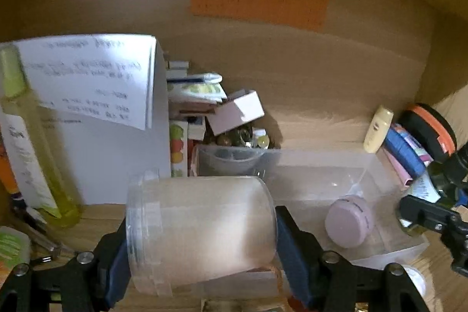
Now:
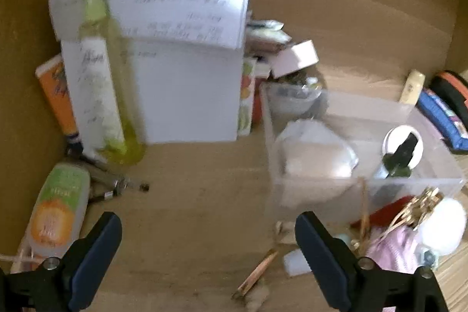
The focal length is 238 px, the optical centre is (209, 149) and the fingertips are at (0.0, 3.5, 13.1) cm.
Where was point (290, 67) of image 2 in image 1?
[231, 122]
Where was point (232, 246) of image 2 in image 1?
out of view
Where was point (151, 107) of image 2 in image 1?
[82, 171]
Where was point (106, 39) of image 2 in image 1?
[23, 115]
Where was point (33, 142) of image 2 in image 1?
out of view
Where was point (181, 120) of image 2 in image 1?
[113, 185]
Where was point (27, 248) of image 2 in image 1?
out of view
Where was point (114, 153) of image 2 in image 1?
[51, 216]
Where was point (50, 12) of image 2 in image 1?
out of view
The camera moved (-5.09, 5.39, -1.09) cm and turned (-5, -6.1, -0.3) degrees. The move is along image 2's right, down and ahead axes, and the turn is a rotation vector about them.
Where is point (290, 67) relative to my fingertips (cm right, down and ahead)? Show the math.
Match in image 1: (231, 122)
Lens distortion: too large to triangulate
Depth by eye ≈ 30.2 cm
Right of the camera ≈ 11.2 cm
Down from the camera ≈ -11.3 cm
Offset = (right, down, depth) - fingertips = (11.2, -11.3, 30.2) - (0.0, 3.5, 13.1) = (11.2, -14.8, 17.1) cm
Between the fingers? no
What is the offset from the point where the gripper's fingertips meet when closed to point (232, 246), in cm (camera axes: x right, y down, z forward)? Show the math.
Match in image 1: out of view, so can't triangulate
Depth by eye ≈ 20.4 cm
Right of the camera ≈ 2.2 cm
Down from the camera ≈ 8.9 cm
Offset = (right, down, depth) - fingertips = (2.2, 8.9, 20.4) - (0.0, 3.5, 13.1) = (2.2, 5.4, 7.3) cm
Between the fingers? no
